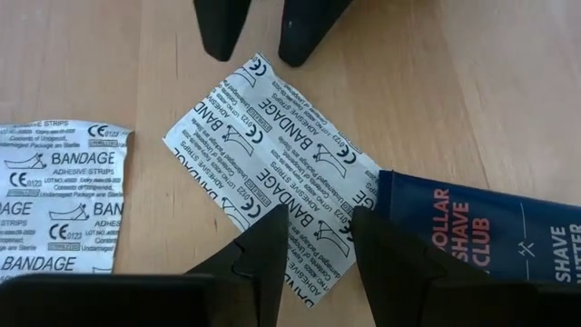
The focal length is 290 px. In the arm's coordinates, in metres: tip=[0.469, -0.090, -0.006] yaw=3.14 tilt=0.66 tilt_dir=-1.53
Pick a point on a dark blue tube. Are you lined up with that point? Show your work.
Dark blue tube: pixel (480, 237)
Where the gripper would land if lowered straight down: (320, 217)
Error right in the image ~ 0.048 m
Error up in the image ~ -0.009 m
Image right, in the arm's axes = (cos(yaw), sin(yaw)) = (cos(3.14), sin(3.14)) = (-1.000, 0.002)
Image up, in the arm's axes = (-sin(yaw), cos(yaw)) = (-0.002, -1.000)
Move = error right * image right + error up * image up = 0.048 * (-1.000, 0.002) + (-0.009) * (-0.002, -1.000) = (-0.048, 0.009) m
Target = tip + move = (0.469, -0.090) + (-0.048, 0.009) = (0.421, -0.081) m
Length of the move = sqrt((-0.048)**2 + 0.009**2) = 0.049 m
Lined up (within 0.02 m)? 0.049 >= 0.02, so no
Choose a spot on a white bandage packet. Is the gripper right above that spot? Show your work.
White bandage packet: pixel (271, 168)
Where the gripper would land if lowered straight down: (320, 217)
Error right in the image ~ -0.018 m
Error up in the image ~ 0.018 m
Image right, in the arm's axes = (cos(yaw), sin(yaw)) = (cos(3.14), sin(3.14)) = (-1.000, 0.002)
Image up, in the arm's axes = (-sin(yaw), cos(yaw)) = (-0.002, -1.000)
Move = error right * image right + error up * image up = -0.018 * (-1.000, 0.002) + 0.018 * (-0.002, -1.000) = (0.018, -0.018) m
Target = tip + move = (0.469, -0.090) + (0.018, -0.018) = (0.487, -0.108) m
Length of the move = sqrt(0.018**2 + (-0.018)**2) = 0.025 m
Lined up (within 0.02 m)? 0.025 >= 0.02, so no
